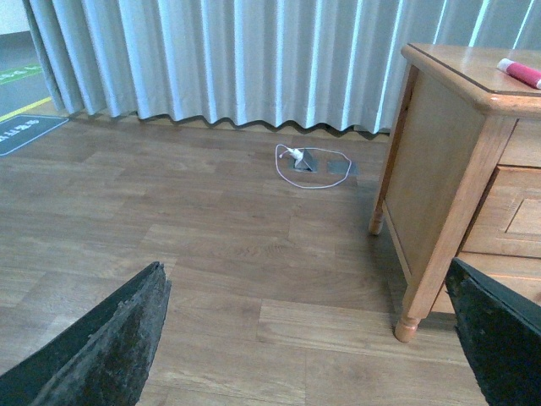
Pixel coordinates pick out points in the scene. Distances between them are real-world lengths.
[INFO] point <480, 141> distance from point <144, 95>: 157 cm
[INFO] point <29, 184> vs point <144, 95> nearer: point <29, 184>
[INFO] closest between point <480, 141> and point <427, 349>: point <480, 141>
[INFO] distance point <29, 184> to point <468, 157>: 134 cm
[INFO] more distant: point <468, 157> or point <211, 29>: point <211, 29>
